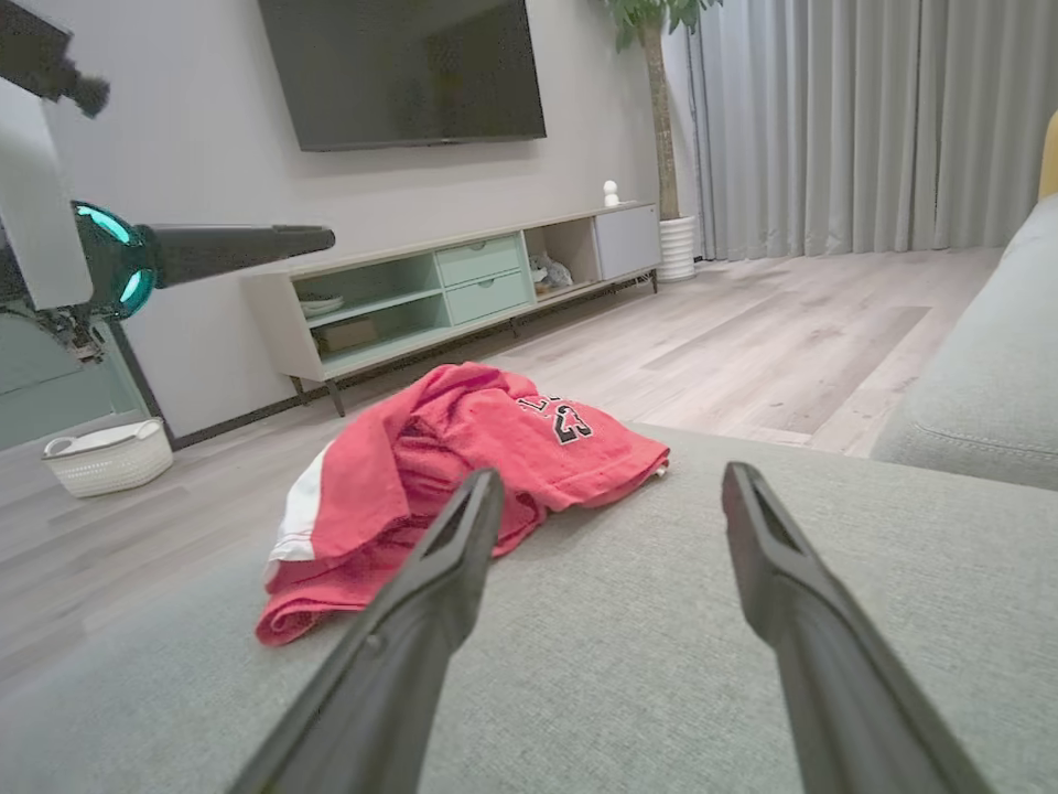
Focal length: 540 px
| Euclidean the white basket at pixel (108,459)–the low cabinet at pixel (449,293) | 121 centimeters |
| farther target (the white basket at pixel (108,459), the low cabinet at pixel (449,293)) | the low cabinet |
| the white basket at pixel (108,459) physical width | 19 centimeters |
